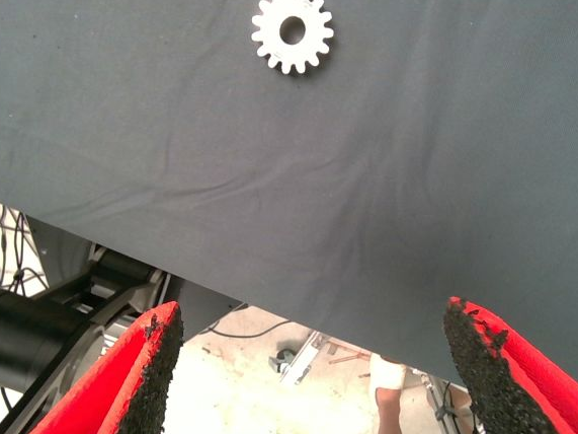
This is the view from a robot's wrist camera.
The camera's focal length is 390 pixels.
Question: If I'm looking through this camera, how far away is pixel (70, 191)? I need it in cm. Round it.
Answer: 31 cm

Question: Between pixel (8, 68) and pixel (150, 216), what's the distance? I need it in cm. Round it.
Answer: 15 cm

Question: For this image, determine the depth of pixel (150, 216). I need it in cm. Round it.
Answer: 32 cm

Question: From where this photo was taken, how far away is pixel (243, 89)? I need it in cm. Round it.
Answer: 28 cm

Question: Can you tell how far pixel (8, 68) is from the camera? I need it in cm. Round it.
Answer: 28 cm

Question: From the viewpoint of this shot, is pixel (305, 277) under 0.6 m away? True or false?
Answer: true

